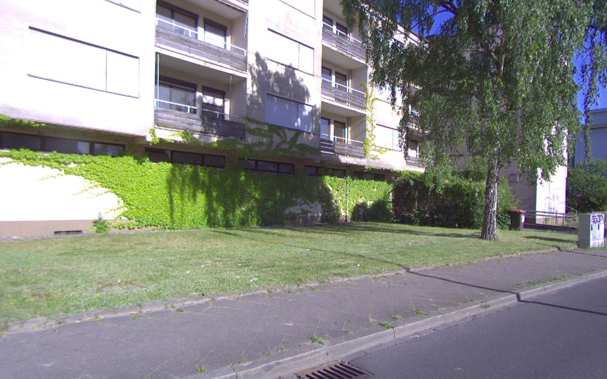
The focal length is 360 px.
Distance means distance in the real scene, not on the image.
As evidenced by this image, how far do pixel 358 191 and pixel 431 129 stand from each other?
487 inches

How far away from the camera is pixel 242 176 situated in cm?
1685

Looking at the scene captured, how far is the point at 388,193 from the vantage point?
25349 mm

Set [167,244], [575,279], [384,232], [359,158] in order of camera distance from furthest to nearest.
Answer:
[359,158] > [384,232] > [167,244] > [575,279]

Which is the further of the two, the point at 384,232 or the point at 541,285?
the point at 384,232

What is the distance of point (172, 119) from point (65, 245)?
5913 mm

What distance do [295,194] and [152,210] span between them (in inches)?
296

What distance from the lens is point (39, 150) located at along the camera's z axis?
11751 millimetres

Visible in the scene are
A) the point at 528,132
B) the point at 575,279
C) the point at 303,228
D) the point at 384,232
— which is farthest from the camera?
the point at 303,228

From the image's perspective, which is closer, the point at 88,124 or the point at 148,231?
the point at 88,124

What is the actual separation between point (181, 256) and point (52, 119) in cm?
670

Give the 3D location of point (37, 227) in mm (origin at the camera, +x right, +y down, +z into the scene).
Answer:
(-8417, 1159, 11596)

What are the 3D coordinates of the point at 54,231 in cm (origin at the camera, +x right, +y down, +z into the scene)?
(-815, 133, 1198)

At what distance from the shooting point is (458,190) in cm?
1784

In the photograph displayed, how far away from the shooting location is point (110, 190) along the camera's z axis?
13093 millimetres

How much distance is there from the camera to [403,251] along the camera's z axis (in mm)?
8908

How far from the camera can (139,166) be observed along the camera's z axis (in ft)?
45.0

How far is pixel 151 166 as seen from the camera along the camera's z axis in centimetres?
1401

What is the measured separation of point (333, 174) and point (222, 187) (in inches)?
299

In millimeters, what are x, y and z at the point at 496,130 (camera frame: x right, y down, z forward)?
(5569, -1642, 10421)

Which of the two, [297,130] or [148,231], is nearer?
[148,231]

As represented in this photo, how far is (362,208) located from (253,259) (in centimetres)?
1668

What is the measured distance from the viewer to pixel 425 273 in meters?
7.10
